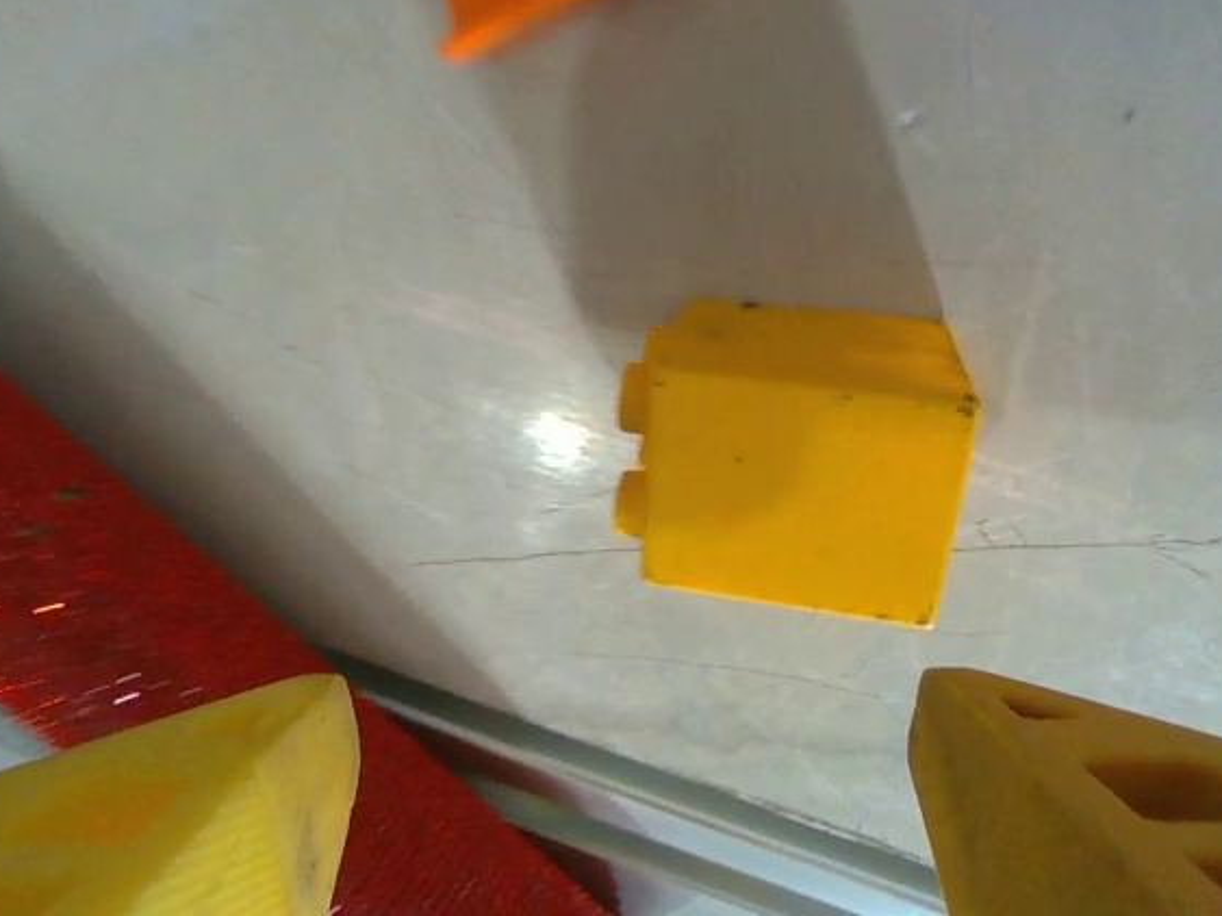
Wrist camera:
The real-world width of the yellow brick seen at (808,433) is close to 1.7 inches.
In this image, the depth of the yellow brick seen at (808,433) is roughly 4.1 inches.
